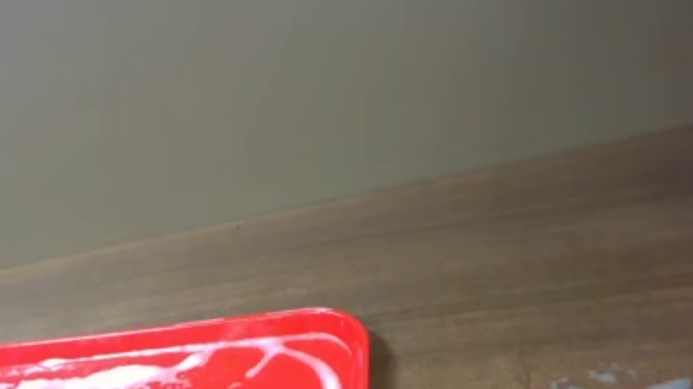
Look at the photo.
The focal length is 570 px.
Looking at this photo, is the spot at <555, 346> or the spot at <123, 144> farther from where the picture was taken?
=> The spot at <123, 144>.
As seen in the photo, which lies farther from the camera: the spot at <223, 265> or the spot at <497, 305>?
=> The spot at <223, 265>.
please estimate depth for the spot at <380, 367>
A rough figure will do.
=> 0.38 metres.
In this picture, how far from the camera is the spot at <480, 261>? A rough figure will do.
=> 0.47 metres.
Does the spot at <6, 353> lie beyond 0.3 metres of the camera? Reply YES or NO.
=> YES.
